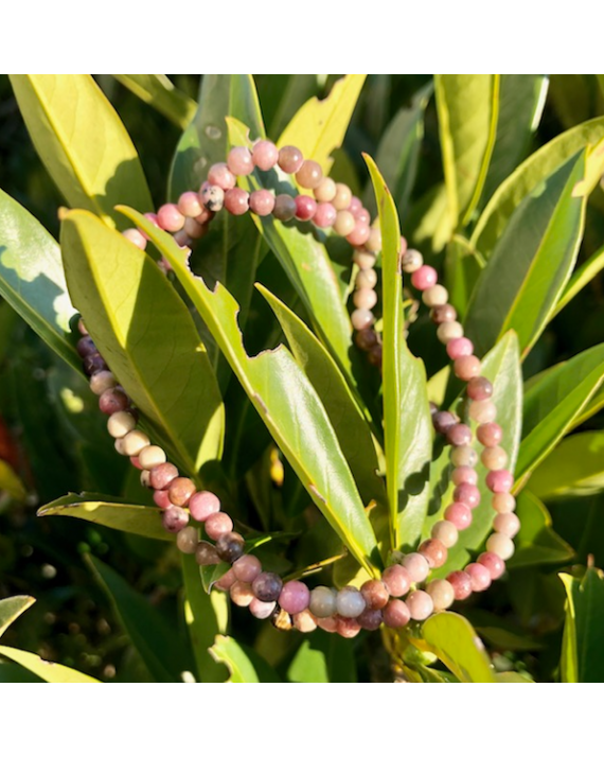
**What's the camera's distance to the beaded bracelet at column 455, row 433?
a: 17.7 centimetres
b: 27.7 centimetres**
a: 17.7 centimetres

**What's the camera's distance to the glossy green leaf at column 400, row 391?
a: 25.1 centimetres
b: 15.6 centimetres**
b: 15.6 centimetres

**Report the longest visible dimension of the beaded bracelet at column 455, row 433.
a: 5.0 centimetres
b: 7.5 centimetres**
b: 7.5 centimetres

